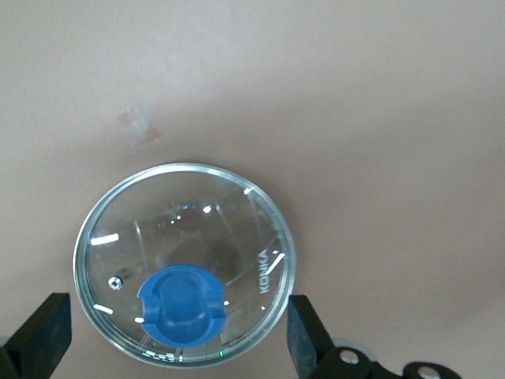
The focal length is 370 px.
How far away does the blue knob sit from the point where this was shot? A rough figure will do. Tell me briefly.
Close to 245 mm.
Estimate the blue knob's real width, not how big it looks in the image. A rough figure will do. Tell me briefly.
Maybe 53 mm.
I'd like to know the width of the round lid. A rough figure will do. Answer in a sentence.
My estimate is 175 mm.
